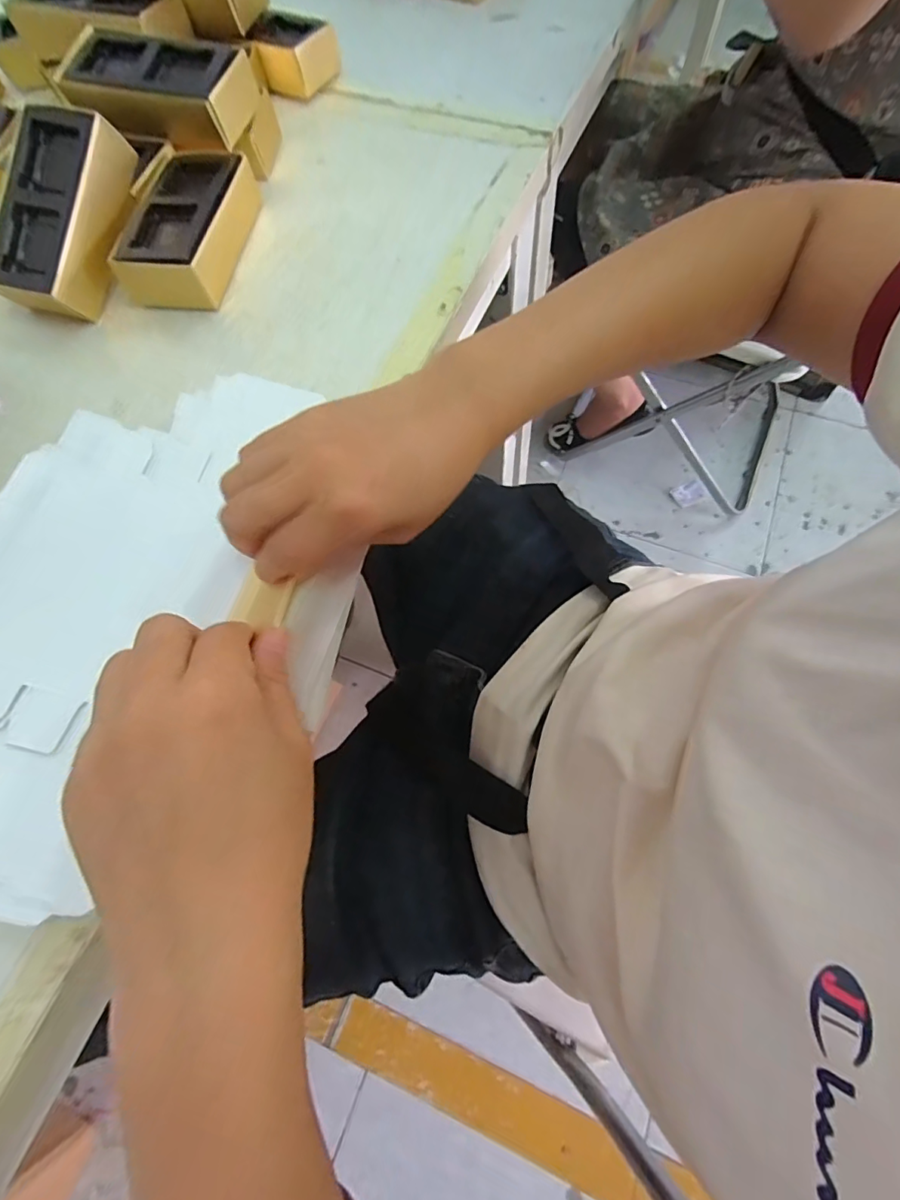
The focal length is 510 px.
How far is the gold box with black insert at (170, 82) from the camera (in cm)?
34.9
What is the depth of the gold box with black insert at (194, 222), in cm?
34.2
